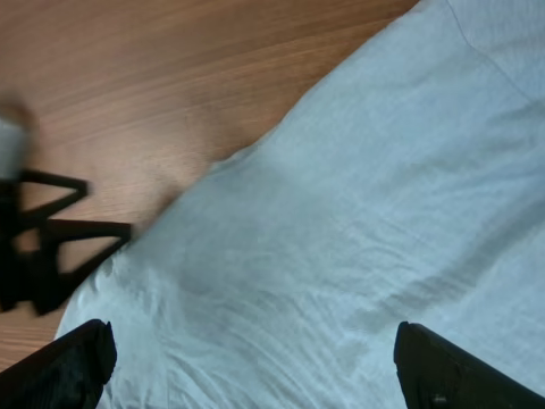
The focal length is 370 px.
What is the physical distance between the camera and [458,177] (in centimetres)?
29.4

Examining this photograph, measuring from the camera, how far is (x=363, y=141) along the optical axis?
0.318m

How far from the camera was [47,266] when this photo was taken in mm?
236

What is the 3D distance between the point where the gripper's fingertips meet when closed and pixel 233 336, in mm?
270

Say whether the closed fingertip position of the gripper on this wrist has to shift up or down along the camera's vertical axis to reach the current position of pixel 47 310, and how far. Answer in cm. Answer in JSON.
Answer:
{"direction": "down", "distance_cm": 3.8}

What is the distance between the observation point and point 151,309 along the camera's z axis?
37.8cm

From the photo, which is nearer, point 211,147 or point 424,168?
point 424,168

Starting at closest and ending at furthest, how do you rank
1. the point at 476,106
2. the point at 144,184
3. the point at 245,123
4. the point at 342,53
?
the point at 476,106
the point at 342,53
the point at 245,123
the point at 144,184

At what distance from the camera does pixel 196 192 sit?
0.369 metres

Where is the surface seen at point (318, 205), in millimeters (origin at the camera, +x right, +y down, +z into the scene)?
(40, 1, 328)

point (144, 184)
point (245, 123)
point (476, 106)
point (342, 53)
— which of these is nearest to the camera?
point (476, 106)

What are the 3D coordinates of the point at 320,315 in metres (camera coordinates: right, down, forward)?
(0.041, 0.096, 0.322)

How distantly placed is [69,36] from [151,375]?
411mm

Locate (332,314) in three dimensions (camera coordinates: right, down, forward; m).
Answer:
(0.051, 0.094, 0.319)

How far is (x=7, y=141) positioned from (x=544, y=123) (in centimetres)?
37.1

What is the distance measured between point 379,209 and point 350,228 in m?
0.029

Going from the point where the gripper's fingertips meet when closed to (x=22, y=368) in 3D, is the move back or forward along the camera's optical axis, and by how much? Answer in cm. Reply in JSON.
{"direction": "back", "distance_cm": 3.2}

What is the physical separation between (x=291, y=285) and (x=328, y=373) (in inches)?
3.14

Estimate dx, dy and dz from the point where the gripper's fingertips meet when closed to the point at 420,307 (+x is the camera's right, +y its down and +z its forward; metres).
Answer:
(0.122, 0.047, 0.203)

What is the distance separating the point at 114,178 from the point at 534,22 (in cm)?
40.7

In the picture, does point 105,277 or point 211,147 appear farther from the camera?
point 105,277

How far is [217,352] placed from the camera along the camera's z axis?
1.155 feet

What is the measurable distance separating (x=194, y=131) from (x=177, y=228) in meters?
0.102

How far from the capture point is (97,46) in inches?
16.76

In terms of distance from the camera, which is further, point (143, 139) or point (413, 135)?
point (143, 139)

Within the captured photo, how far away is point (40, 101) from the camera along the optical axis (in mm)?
452

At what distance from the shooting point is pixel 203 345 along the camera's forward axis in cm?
35.7
